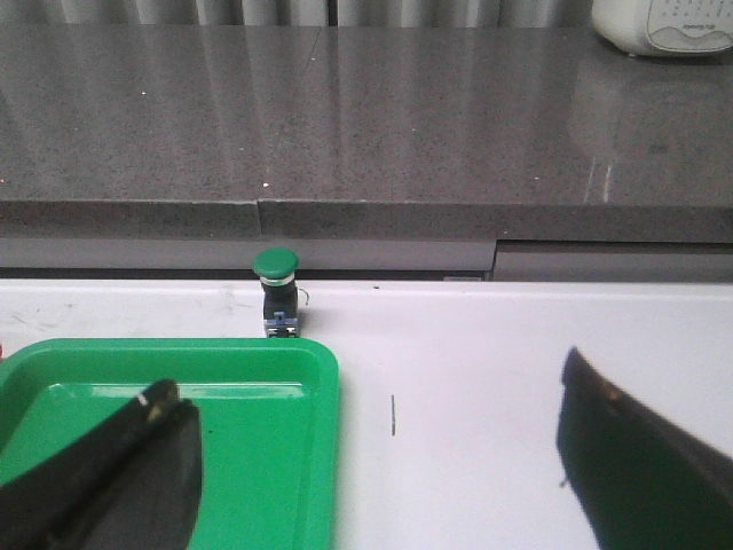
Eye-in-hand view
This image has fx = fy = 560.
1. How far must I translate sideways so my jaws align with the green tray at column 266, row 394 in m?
Left by 0.082m
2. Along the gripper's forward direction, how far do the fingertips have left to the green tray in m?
0.284m
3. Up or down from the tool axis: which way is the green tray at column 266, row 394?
Down
